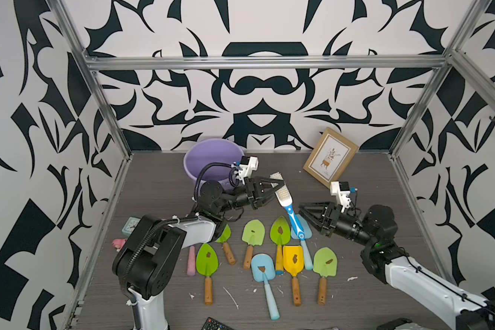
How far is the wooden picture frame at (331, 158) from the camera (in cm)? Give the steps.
Physical size ≈ 15.5 cm
Edge pixels: (314, 147), (348, 170)
Size in pixels = √((348 − 314)² + (170 − 147)²) = 41 px
Focal length ≈ 280 px
Depth = focal length × physical size ÷ size in pixels = 280 × 15.5 ÷ 41 = 105.9 cm
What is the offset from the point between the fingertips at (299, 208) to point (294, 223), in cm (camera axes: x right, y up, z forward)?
-1.5, -3.8, -0.7
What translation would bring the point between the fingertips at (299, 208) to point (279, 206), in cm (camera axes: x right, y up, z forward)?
-5.1, 0.4, 0.6
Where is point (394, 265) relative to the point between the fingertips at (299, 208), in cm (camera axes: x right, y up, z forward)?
17.1, -10.5, -15.9
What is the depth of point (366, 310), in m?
0.831
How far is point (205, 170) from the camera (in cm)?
70.1
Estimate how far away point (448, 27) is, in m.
0.875
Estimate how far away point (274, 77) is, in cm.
101.4
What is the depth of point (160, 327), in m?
0.637
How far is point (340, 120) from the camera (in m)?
1.161
